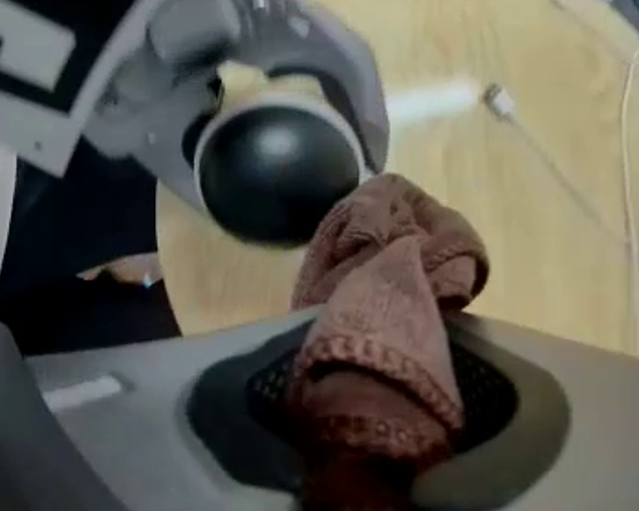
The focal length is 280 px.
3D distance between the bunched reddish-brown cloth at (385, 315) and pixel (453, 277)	32 mm
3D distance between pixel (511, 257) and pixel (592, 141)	127 mm
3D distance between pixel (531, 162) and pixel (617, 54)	198 mm
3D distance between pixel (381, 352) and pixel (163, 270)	201 mm
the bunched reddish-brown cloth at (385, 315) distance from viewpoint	68 mm
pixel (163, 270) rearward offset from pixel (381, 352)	151 mm
